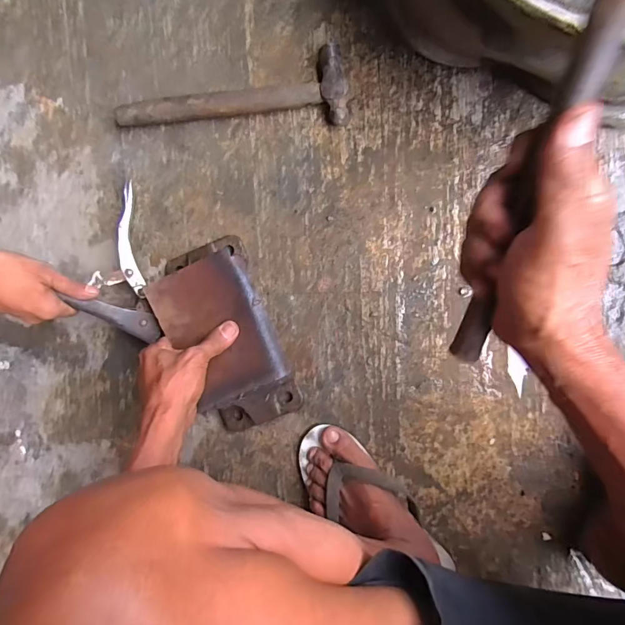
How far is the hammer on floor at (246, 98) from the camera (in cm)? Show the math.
Edges: (115, 109), (348, 106)
Actual span ≈ 28.8 cm
Span in the image = √((348 - 115)² + (109 - 106)²) = 233 px
Focal length ≈ 420 px
Depth = focal length × actual span / span in the image = 420 × 28.8 / 233 = 51.9 cm
